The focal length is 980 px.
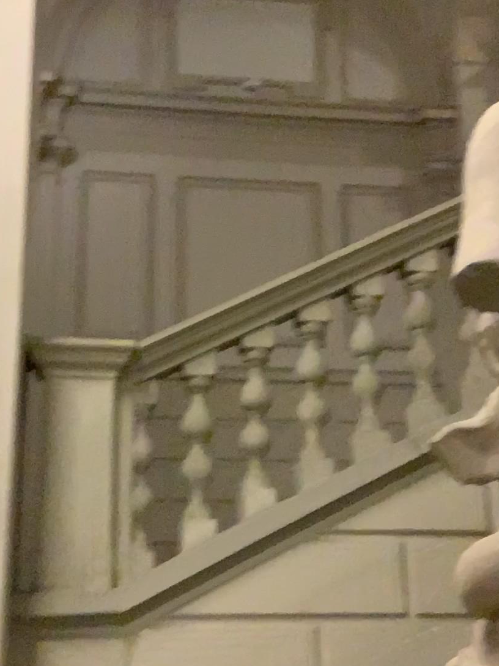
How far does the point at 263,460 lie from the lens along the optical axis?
3.73 metres

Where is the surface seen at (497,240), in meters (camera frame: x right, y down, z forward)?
(0.56, -0.21, 2.23)

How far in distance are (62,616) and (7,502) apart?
0.50 m

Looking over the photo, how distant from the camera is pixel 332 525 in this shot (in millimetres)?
3628

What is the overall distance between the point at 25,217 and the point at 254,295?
0.93m

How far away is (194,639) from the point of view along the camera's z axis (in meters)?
3.44

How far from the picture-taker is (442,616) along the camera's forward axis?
360 cm

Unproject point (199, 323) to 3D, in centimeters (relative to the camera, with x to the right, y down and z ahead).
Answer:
(-20, -4, 380)

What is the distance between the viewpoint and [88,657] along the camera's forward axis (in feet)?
11.0

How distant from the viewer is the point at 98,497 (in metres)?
3.56

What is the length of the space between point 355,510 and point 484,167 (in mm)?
1658

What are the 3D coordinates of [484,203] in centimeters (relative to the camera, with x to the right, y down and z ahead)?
(55, -30, 233)

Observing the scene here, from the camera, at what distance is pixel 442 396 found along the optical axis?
152 inches

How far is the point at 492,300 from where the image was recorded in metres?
2.29

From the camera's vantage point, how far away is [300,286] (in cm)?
386
